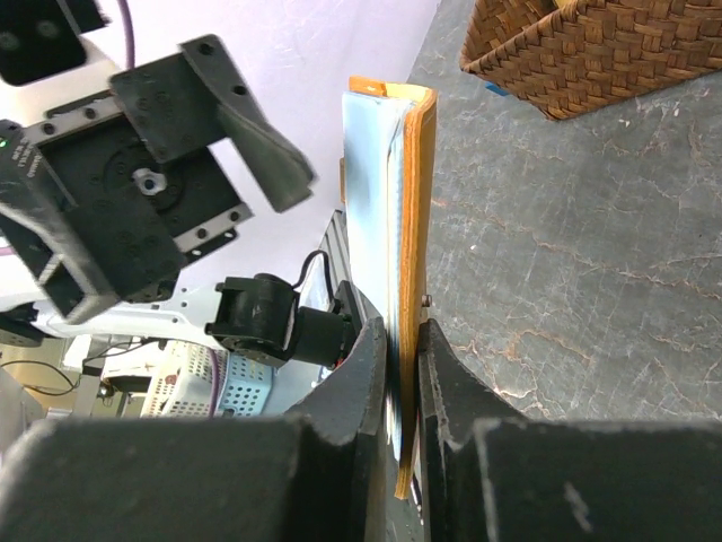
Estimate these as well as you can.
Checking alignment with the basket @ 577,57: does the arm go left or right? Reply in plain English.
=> Looks like right.
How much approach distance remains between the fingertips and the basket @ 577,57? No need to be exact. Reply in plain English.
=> The basket @ 577,57 is 0.16 metres ahead.
